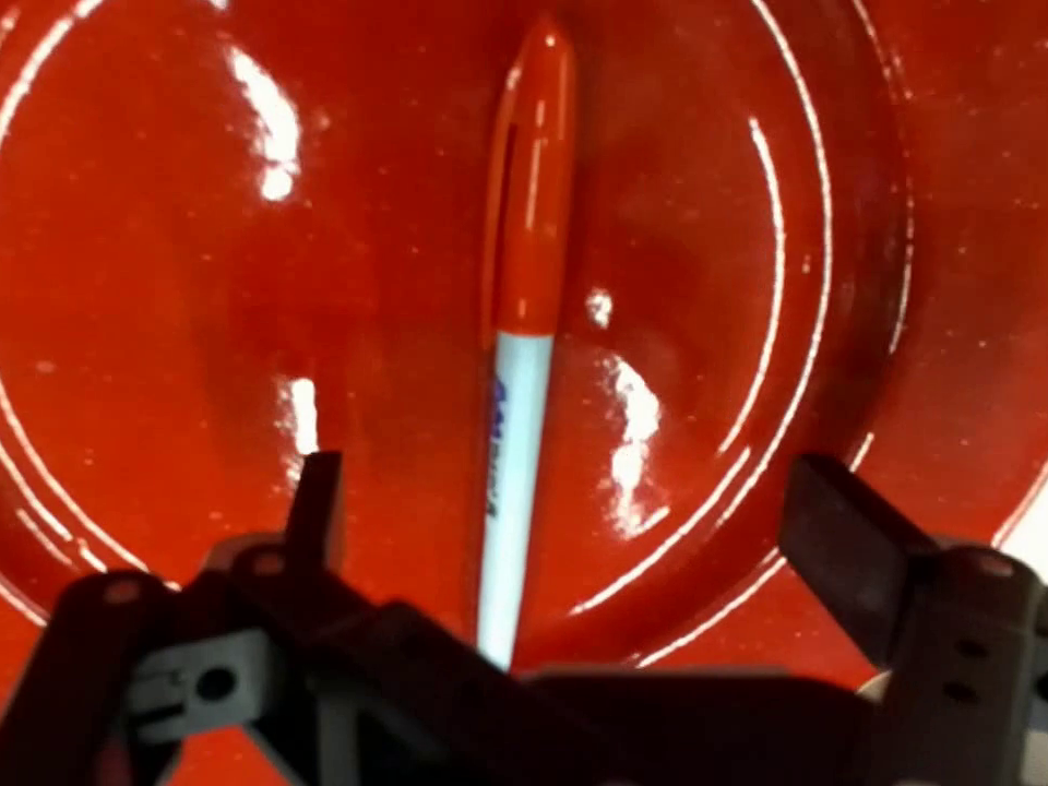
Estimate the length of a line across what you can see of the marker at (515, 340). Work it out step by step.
Real size ≈ 1.4 cm
Edges: (482, 338), (551, 344)
Size in pixels = √((551 − 482)² + (344 − 338)²) = 69 px
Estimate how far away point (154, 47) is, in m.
0.130
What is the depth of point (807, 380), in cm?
16.7
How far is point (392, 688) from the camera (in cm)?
8.3
